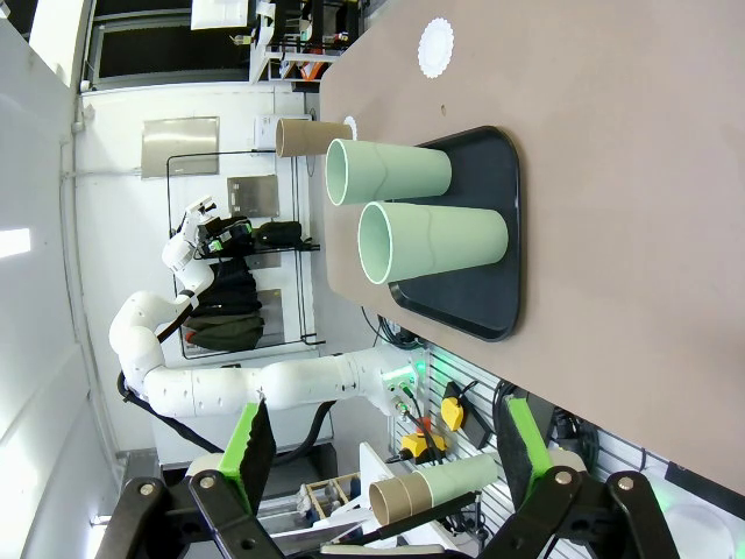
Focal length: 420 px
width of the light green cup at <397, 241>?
Approx. 0.070 meters
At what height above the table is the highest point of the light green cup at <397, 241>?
Approx. 0.161 meters
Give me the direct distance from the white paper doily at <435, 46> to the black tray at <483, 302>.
Approx. 0.379 meters
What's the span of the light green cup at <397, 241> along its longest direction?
Approx. 0.173 meters
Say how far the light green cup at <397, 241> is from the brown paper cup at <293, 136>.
Approx. 0.523 meters
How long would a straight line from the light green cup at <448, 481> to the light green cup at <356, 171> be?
Approx. 0.569 meters
